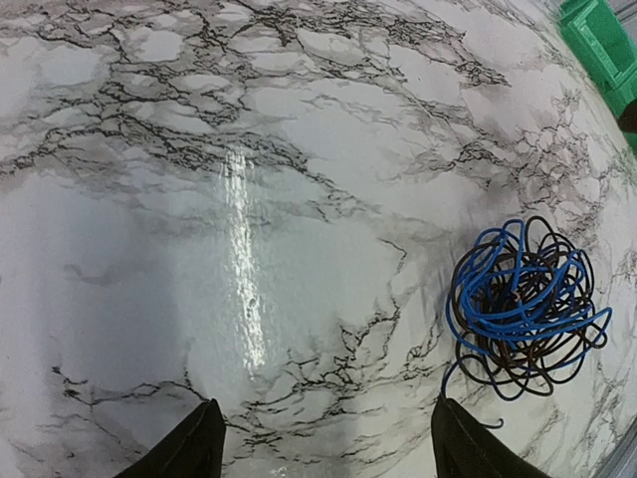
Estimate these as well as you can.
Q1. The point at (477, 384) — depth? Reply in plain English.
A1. From the lens, the point at (477, 384) is about 16.2 centimetres away.

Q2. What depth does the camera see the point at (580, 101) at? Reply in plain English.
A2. By my estimate, the point at (580, 101) is 30.1 centimetres from the camera.

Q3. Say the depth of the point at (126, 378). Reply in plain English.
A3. Measured from the camera, the point at (126, 378) is 10.3 centimetres away.

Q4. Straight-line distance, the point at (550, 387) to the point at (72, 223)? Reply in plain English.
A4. The Euclidean distance from the point at (550, 387) to the point at (72, 223) measures 27.3 centimetres.

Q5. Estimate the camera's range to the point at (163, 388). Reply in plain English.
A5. The estimated depth of the point at (163, 388) from the camera is 10.7 centimetres.

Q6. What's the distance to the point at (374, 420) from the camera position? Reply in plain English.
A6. By my estimate, the point at (374, 420) is 13.6 centimetres from the camera.

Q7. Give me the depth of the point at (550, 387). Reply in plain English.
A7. Seen from the camera, the point at (550, 387) lies at a depth of 17.2 centimetres.

